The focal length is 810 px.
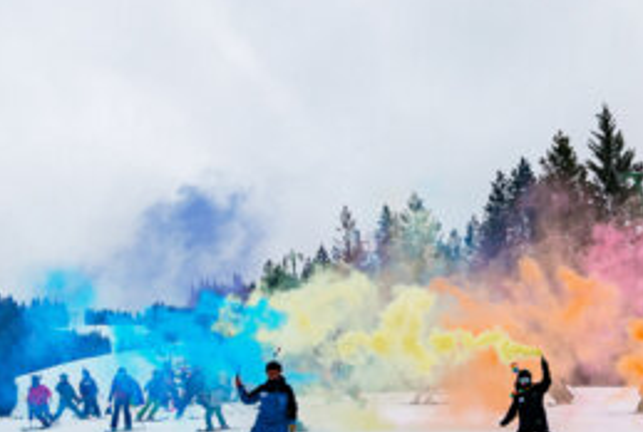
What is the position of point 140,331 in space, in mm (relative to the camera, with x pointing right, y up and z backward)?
(-6265, -4106, -29601)

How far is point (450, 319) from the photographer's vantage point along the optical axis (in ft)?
67.4

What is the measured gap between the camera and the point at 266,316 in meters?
23.2

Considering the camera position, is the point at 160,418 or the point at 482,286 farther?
the point at 160,418

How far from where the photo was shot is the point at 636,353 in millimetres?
20774

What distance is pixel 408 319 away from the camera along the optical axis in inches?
803

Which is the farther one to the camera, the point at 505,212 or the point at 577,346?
the point at 505,212

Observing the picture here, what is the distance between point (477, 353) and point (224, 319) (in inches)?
308

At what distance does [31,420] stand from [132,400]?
9.16 metres

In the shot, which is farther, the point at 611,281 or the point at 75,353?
the point at 75,353

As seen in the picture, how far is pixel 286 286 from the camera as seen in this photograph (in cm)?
2318

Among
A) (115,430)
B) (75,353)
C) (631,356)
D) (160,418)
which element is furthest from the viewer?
(75,353)

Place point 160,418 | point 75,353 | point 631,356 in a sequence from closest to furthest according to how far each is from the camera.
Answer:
1. point 631,356
2. point 160,418
3. point 75,353

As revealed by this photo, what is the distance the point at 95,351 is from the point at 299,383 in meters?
40.0

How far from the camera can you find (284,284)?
923 inches

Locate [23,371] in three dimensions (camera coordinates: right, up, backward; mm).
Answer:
(-22998, -12285, -66998)

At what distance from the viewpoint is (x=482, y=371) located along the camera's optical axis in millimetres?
21835

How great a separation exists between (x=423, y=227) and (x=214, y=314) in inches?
1818

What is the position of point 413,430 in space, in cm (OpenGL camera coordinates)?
(221, -517, -1918)

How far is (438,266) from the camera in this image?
56.3 m

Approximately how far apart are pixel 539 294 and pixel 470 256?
2160 inches

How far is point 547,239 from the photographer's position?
53724 mm

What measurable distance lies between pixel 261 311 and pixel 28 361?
49195 millimetres
